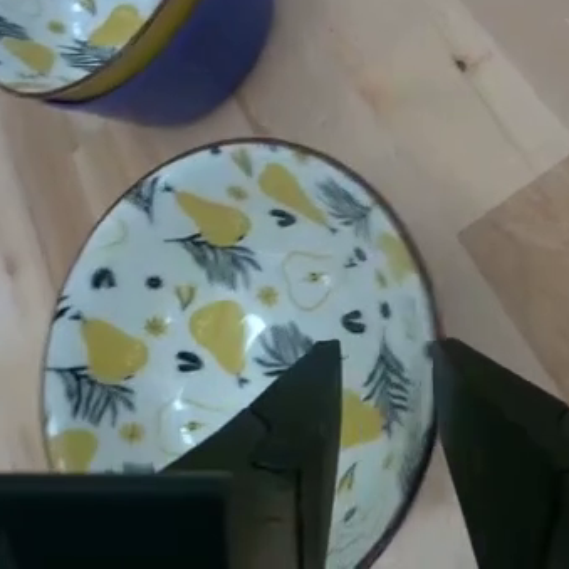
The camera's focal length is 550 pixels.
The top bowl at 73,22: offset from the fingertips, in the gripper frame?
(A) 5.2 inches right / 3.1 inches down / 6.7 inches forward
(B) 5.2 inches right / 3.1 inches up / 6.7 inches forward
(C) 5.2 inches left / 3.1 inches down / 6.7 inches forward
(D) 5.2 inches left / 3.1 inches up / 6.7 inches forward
D
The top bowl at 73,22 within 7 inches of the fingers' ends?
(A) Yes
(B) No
B
